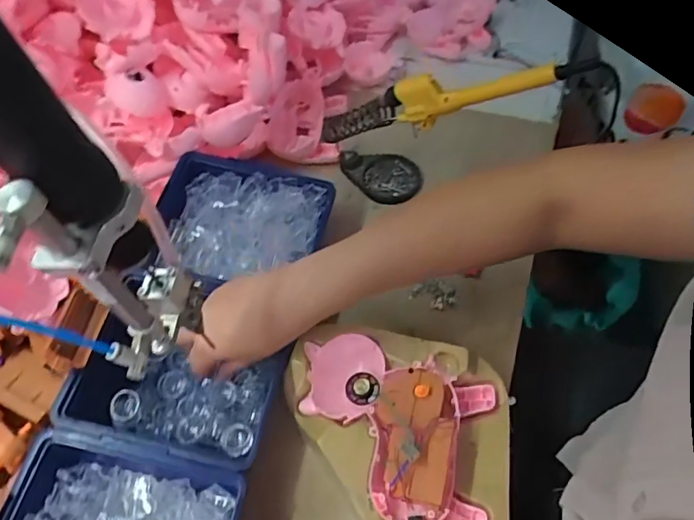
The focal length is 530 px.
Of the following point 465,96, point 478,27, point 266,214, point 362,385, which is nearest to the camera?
point 362,385

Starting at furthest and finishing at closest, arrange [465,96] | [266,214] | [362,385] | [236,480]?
[266,214] → [465,96] → [362,385] → [236,480]

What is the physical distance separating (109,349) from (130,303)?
25mm

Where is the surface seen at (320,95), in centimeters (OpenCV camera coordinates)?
(-3.3, -20.2, 64.6)

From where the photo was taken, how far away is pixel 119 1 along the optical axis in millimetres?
580

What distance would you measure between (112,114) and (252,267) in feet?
0.88

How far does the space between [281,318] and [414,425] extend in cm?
12.8

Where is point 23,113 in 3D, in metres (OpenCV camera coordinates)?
(-0.118, -0.054, 0.193)

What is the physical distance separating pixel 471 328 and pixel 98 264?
0.37m

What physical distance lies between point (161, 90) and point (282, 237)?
242mm

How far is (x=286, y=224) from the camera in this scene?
51.8 cm

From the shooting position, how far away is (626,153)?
0.40 metres

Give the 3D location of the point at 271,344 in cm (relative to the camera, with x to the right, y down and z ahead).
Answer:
(-5.9, 6.6, 41.0)

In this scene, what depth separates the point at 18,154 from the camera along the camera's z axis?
202 mm

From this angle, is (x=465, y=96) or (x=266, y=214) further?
(x=266, y=214)

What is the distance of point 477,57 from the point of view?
2.268 feet

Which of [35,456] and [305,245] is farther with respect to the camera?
[305,245]

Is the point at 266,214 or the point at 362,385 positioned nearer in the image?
the point at 362,385

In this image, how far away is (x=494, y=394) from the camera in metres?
0.43

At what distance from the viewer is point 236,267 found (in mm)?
503

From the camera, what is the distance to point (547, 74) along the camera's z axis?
43.8 cm

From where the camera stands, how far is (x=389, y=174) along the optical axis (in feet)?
1.99

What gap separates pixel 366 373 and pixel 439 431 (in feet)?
0.28
